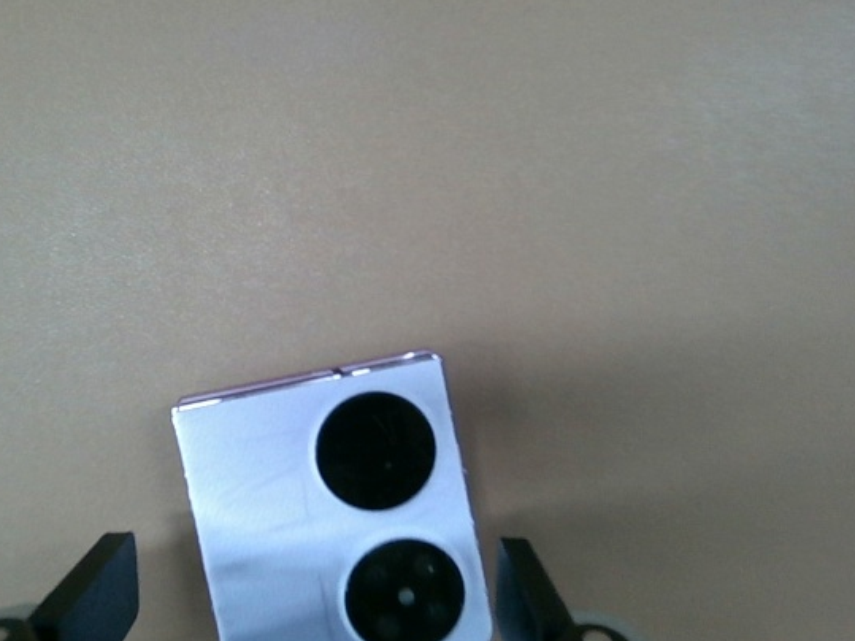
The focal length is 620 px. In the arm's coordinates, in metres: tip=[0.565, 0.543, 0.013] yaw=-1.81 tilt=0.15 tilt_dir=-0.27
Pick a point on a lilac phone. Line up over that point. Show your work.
Lilac phone: at (335, 541)
Where the gripper would land: (322, 552)
Error right in the image ~ 0.004 m
Error up in the image ~ 0.004 m
Image right, in the arm's axes = (cos(yaw), sin(yaw)) = (cos(-1.81), sin(-1.81)) = (-0.237, -0.972)
Image up, in the arm's axes = (-sin(yaw), cos(yaw)) = (0.972, -0.237)
Move = error right * image right + error up * image up = 0.004 * (-0.237, -0.972) + 0.004 * (0.972, -0.237) = (0.003, -0.005) m
Goal = tip + move = (0.565, 0.543) + (0.003, -0.005) = (0.568, 0.538) m
Distance to move = sqrt(0.003**2 + (-0.005)**2) = 0.006 m
Already lined up (within 0.02 m)? 0.006 < 0.02, so yes
